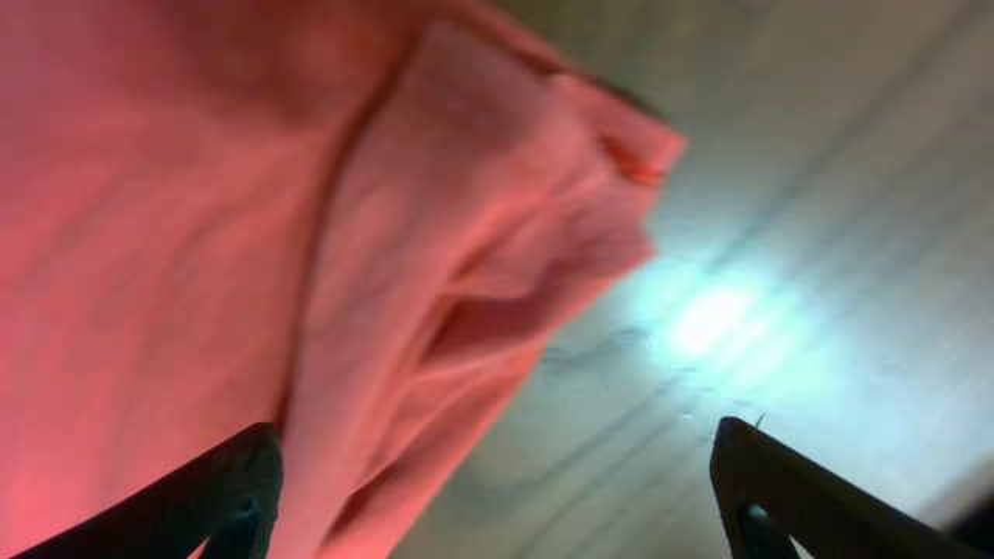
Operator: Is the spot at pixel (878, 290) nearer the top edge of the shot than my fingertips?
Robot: yes
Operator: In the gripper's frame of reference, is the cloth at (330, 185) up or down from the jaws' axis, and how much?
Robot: 30 millimetres up
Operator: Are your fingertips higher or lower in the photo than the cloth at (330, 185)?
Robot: lower
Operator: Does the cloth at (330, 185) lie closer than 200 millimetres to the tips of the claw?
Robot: yes
